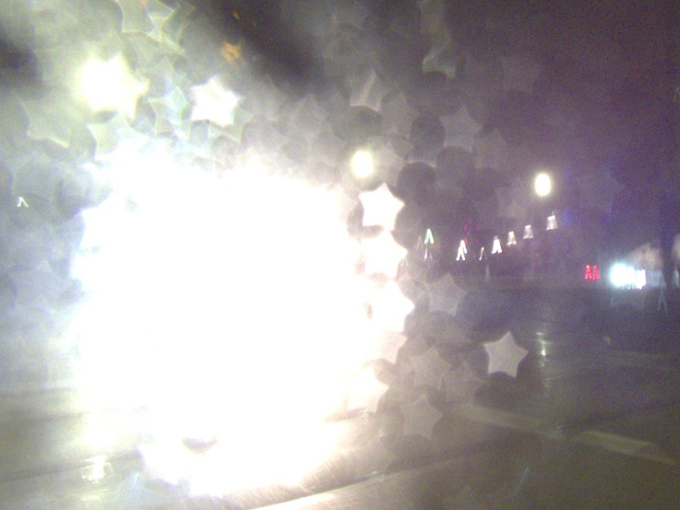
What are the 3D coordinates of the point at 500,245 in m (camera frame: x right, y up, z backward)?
(19.78, 1.07, -74.72)

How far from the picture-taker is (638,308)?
1722cm

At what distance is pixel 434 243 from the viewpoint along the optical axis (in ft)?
227

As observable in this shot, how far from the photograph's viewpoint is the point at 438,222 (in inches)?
2729

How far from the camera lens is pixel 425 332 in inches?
521

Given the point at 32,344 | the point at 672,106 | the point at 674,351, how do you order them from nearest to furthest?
1. the point at 674,351
2. the point at 32,344
3. the point at 672,106

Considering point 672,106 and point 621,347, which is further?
point 672,106

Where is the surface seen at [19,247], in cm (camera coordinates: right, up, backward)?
(-2433, 62, -5172)

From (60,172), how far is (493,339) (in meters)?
31.2

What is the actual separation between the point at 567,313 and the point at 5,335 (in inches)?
523

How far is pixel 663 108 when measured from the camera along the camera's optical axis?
15509 millimetres

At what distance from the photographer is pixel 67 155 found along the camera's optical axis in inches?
1376

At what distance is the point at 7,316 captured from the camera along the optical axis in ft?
63.1

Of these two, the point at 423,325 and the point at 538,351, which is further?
the point at 423,325

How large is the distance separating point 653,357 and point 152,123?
8.72 meters

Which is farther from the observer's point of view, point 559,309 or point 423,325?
point 559,309

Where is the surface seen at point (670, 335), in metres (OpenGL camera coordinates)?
(6.79, -1.61, -12.21)

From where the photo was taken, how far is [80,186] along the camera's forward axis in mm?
37566

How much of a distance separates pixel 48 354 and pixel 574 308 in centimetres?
1322

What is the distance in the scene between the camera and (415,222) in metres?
69.2

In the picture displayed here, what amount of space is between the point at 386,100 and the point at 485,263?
75.4m

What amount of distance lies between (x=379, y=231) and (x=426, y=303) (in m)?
22.7

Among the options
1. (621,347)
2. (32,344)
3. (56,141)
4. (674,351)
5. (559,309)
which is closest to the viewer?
(674,351)
